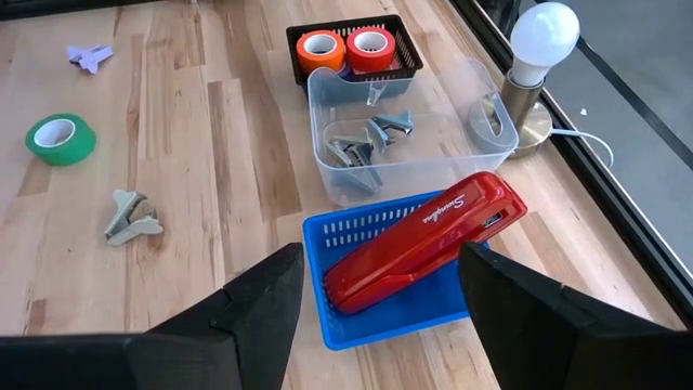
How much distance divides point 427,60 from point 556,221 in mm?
284

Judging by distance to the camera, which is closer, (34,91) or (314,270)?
(314,270)

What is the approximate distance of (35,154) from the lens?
415 mm

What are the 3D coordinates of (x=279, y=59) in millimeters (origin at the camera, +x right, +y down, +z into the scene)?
(-108, -196, 510)

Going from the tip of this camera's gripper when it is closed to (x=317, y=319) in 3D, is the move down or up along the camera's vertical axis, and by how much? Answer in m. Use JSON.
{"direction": "down", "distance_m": 0.097}

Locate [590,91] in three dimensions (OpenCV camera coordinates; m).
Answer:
(1.137, -0.493, 1.682)

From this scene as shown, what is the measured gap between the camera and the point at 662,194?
1.39 meters

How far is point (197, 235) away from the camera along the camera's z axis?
1.202 ft

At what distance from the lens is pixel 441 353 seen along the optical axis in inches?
12.34

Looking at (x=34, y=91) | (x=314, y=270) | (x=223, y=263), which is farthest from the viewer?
(x=34, y=91)

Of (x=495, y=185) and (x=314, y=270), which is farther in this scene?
(x=314, y=270)

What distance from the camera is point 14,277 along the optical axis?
33.9 cm

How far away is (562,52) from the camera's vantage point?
328mm

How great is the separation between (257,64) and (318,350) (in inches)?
15.43

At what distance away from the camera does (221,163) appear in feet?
1.36

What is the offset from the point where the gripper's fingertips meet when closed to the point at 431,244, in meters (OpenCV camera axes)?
(0.046, 0.019, 0.151)

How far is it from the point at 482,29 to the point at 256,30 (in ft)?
1.14

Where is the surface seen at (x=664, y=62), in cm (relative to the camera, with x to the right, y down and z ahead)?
(159.2, -67.6, 179.7)

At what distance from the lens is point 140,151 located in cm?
42.1

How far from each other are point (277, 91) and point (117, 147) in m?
0.21

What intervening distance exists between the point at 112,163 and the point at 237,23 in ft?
0.95

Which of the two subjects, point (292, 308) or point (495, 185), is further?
point (495, 185)

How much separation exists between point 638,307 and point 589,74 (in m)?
1.82

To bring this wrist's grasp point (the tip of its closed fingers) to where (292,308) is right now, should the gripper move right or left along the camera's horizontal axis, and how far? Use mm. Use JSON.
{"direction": "left", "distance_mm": 26}

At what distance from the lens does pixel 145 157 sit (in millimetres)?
417

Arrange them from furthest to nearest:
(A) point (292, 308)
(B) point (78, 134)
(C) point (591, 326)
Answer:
(B) point (78, 134) > (A) point (292, 308) > (C) point (591, 326)

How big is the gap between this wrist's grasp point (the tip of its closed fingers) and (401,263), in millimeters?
165
